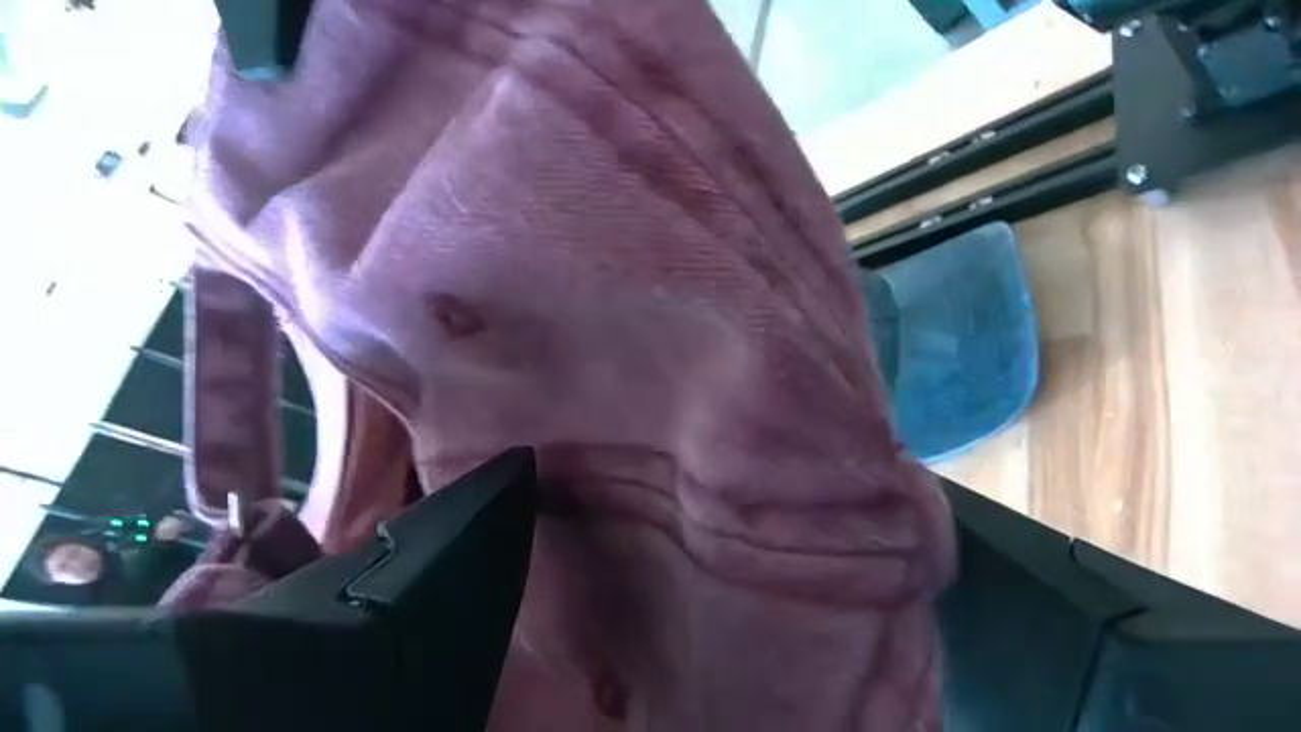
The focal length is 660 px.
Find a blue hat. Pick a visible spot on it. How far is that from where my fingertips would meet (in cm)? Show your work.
Where the fingertips would meet: at (715, 487), depth ≈ 11.0 cm
Blue hat: at (956, 324), depth ≈ 37.8 cm
Ahead = object depth − fingertip depth = 37.8 − 11.0 = 26.8 cm
Right of the fingertips ≈ 16.4 cm
Down from the fingertips ≈ -4.6 cm
Total distance = √(ahead² + right² + down²) = √(26.8² + 16.4² + (-4.6)²) = 31.8 cm
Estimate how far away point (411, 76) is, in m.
0.105
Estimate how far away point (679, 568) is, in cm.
9.5
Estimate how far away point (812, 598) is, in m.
0.085
